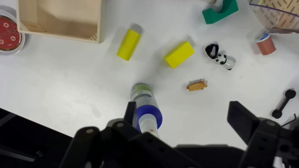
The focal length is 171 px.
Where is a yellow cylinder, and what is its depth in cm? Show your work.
Position in the image: (128, 44)
Endpoints: (121, 58), (135, 31)
Size in pixels = √((135 − 121)² + (58 − 31)²) = 30 px
Actual size ≈ 5.9 cm
Depth = focal length × actual size ÷ size in pixels = 171 × 5.9 ÷ 30 = 33.6 cm
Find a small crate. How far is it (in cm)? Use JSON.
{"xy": [67, 17], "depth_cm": 33.6}
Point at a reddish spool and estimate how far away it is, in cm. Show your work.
Position in the image: (266, 45)
Endpoints: (261, 35), (270, 53)
Size in pixels = √((270 − 261)² + (53 − 35)²) = 20 px
Actual size ≈ 4.6 cm
Depth = focal length × actual size ÷ size in pixels = 171 × 4.6 ÷ 20 = 39.3 cm
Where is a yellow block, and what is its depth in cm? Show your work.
Position in the image: (179, 54)
Endpoints: (167, 63), (190, 45)
Size in pixels = √((190 − 167)² + (63 − 45)²) = 29 px
Actual size ≈ 6.0 cm
Depth = focal length × actual size ÷ size in pixels = 171 × 6.0 ÷ 29 = 35.4 cm
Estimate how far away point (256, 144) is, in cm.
8.8
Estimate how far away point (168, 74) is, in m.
0.396
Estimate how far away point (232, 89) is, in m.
0.429
